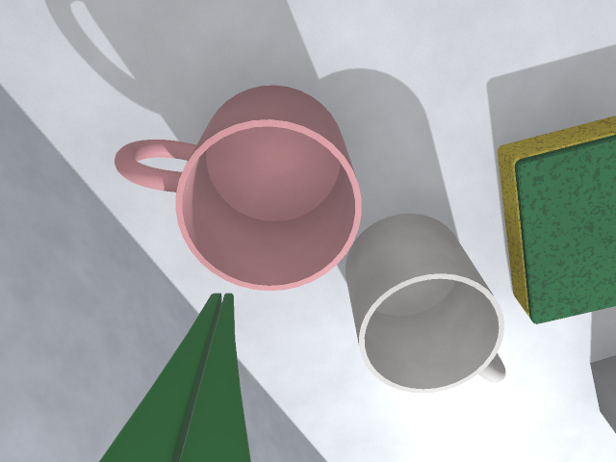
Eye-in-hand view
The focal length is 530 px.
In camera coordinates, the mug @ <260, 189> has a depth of 32cm.
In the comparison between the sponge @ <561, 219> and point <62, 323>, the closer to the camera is the sponge @ <561, 219>.
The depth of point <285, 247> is 30cm.
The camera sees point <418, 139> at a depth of 32cm.
